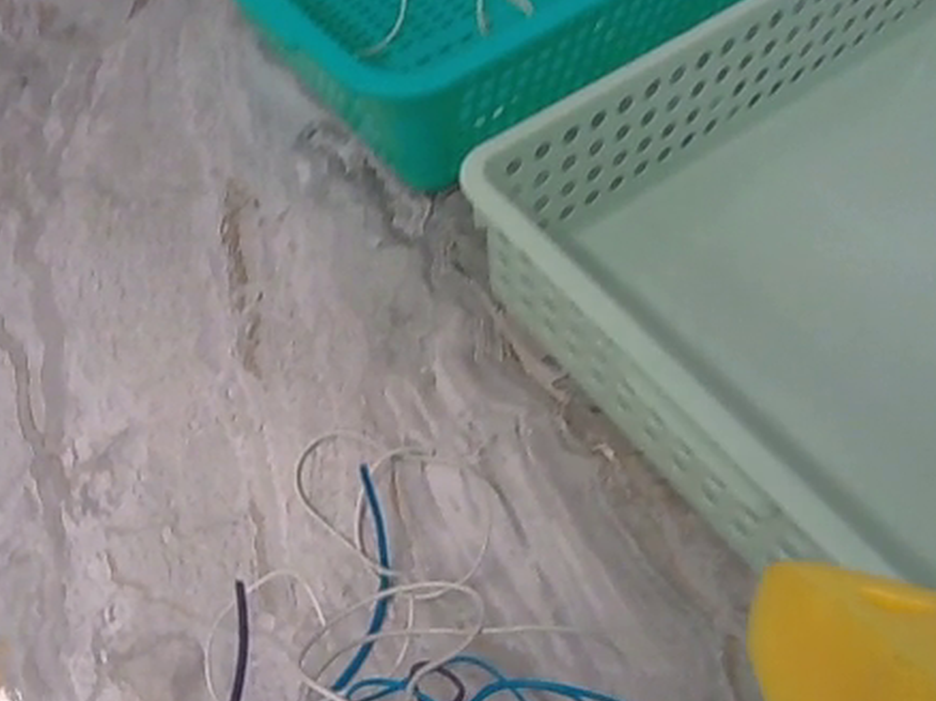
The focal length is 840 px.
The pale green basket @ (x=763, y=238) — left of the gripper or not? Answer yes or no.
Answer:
No.
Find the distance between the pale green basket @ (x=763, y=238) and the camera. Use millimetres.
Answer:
381 millimeters.
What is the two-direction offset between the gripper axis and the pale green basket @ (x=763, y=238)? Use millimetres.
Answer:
Right by 187 millimeters; down by 67 millimeters.
